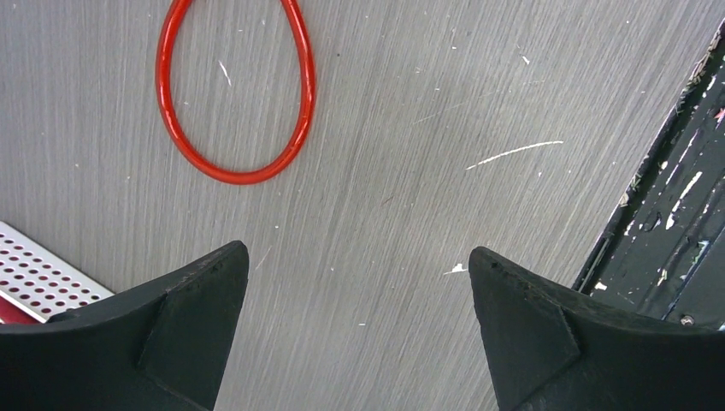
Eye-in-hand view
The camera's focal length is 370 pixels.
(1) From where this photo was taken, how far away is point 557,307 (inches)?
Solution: 3.2 inches
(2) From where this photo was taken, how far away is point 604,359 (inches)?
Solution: 2.6 inches
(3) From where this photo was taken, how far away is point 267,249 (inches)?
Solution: 15.7 inches
